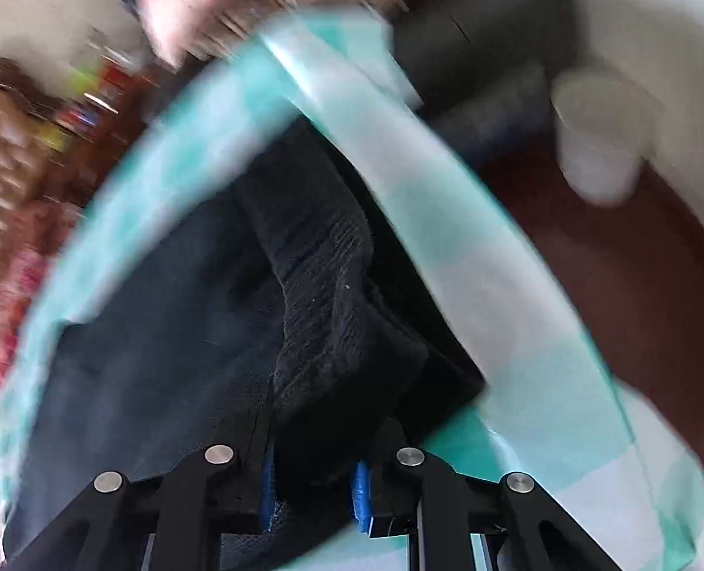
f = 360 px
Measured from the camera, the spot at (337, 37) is 38.7 cm away.
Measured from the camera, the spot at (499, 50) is 54.7 cm away.
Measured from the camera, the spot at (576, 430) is 12.3 cm away.
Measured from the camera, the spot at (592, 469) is 11.3 cm away.
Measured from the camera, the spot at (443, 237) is 18.0 cm away.
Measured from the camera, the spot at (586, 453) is 11.7 cm away.
